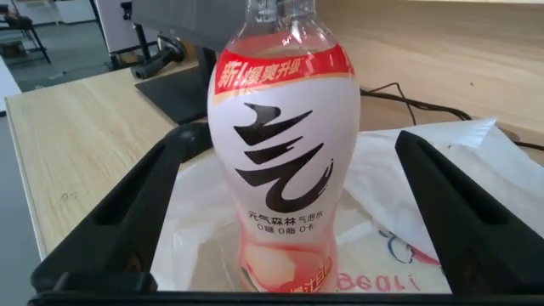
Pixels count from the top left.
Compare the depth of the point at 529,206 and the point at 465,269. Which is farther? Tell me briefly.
The point at 529,206, I'd say.
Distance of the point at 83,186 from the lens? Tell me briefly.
308 millimeters, roughly.
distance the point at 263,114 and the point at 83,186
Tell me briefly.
About 308 millimeters apart.
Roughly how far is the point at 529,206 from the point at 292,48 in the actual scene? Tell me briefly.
Roughly 211 millimeters in a straight line.
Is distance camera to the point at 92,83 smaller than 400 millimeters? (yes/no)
no
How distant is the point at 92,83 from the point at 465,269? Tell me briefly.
approx 706 millimeters
